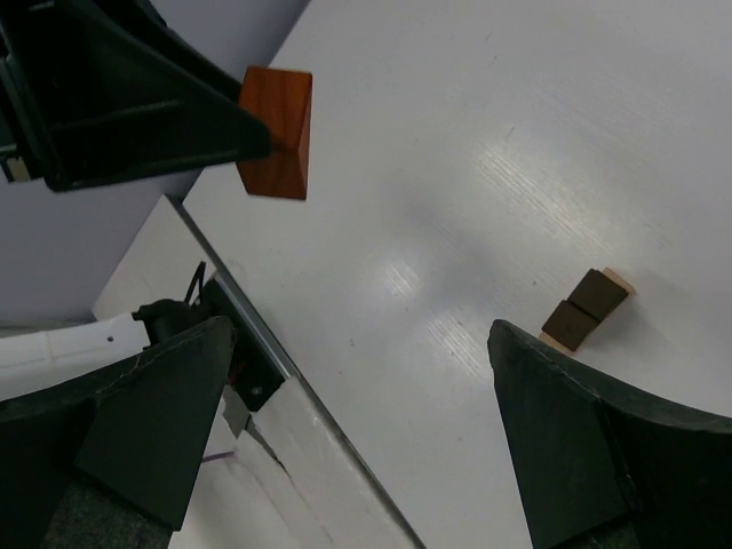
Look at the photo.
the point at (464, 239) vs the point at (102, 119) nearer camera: the point at (102, 119)
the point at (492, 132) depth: 48.1 cm
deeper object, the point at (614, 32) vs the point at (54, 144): the point at (614, 32)
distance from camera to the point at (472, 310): 47.3 cm
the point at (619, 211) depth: 41.2 cm
